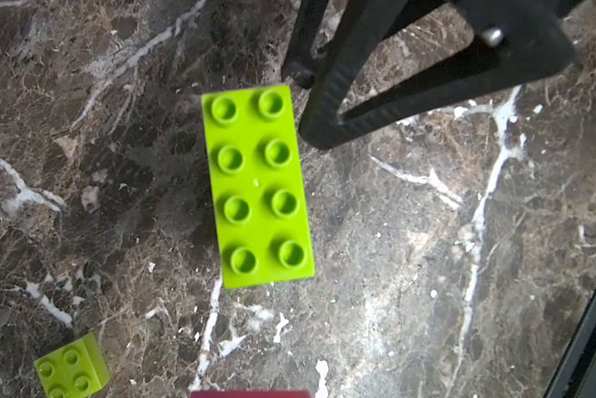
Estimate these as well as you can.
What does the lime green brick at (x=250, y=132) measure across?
About 0.031 m

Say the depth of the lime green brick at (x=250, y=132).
About 0.127 m

